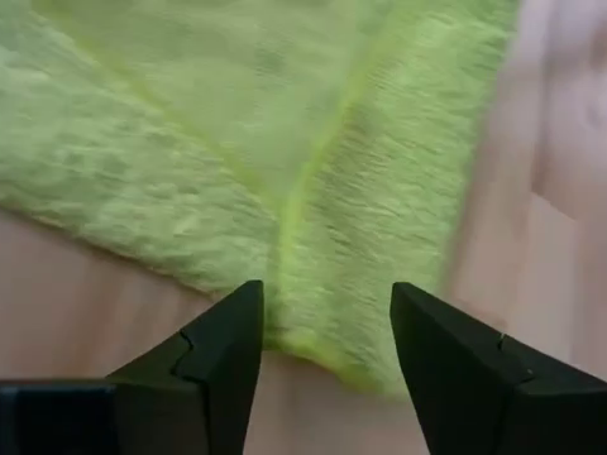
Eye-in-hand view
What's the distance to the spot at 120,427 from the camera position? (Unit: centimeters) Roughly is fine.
3 centimeters.
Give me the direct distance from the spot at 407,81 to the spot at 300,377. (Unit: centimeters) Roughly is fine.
13 centimeters.
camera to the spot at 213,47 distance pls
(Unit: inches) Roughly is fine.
5 inches.
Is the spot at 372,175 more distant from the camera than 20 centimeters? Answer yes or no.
No.
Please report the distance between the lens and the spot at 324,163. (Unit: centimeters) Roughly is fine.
15 centimeters.
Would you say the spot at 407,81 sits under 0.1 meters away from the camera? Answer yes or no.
No.
